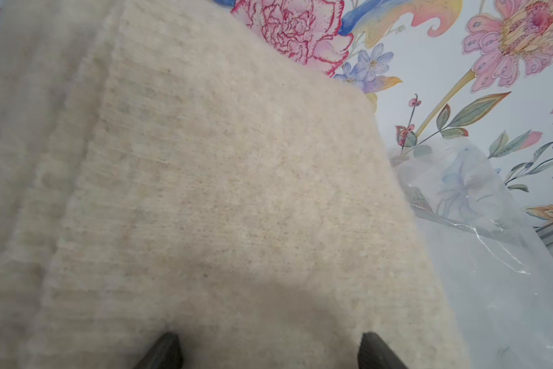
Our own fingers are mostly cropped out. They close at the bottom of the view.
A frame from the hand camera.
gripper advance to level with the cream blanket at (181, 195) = 3.1 cm
